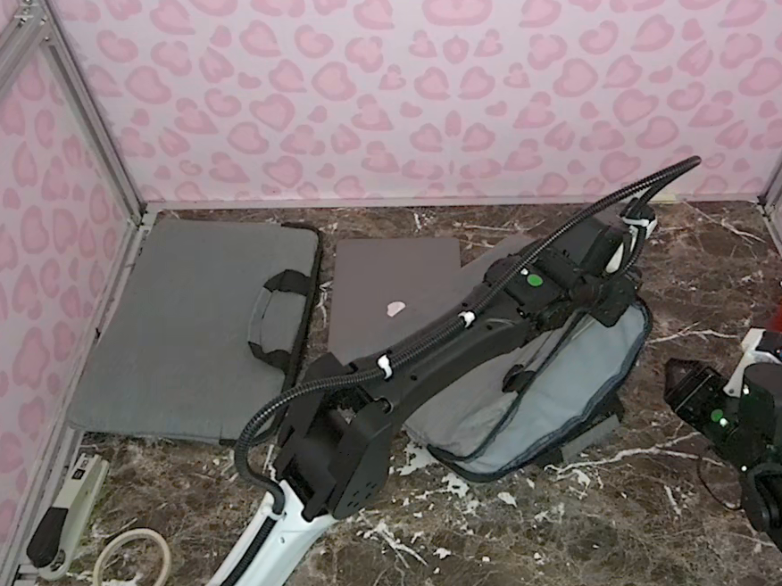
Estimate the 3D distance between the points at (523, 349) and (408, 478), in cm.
34.1
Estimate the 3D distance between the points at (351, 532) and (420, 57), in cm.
70.3
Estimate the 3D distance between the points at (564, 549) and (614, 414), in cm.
20.2
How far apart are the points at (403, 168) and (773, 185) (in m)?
0.684
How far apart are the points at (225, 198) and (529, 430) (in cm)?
72.6
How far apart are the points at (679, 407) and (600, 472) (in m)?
0.196
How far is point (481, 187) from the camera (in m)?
1.254
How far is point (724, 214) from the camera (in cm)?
121.5
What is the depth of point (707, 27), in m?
1.015
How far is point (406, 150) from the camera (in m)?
1.190
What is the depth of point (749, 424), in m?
0.669
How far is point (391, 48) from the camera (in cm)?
104.0
